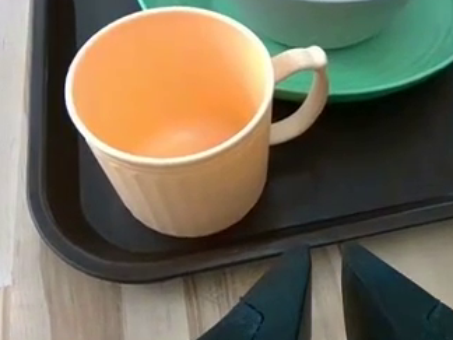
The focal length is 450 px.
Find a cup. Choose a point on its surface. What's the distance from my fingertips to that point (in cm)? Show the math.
Where the fingertips would meet: pixel (332, 269), depth ≈ 11.0 cm
Cup: pixel (172, 74), depth ≈ 23.1 cm
Forward = object depth - fingertip depth = 23.1 - 11.0 = 12.1 cm
Right of the fingertips ≈ -7.0 cm
Down from the fingertips ≈ -7.8 cm
Distance = √(forward² + right² + down²) = √(12.1² + (-7.0)² + (-7.8)²) = 16.0 cm
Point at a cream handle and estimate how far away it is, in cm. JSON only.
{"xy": [304, 59], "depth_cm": 21.6}
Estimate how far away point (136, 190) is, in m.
0.21
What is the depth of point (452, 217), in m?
0.25
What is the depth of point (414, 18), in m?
0.33
